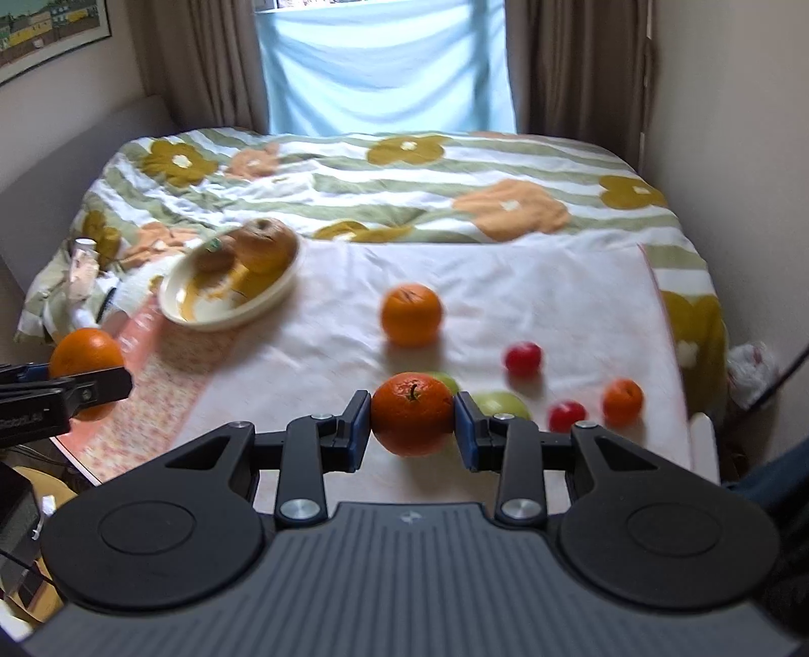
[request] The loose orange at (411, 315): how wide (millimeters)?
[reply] about 57 millimeters
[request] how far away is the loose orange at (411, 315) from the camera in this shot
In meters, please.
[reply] about 0.334 meters
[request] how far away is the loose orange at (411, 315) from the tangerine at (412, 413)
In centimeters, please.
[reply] about 20.8 centimeters
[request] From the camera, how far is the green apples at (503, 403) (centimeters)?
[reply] about 25.3 centimeters
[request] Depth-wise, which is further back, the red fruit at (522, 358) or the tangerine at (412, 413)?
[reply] the red fruit
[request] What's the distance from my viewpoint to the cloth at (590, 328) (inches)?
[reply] about 13.8 inches
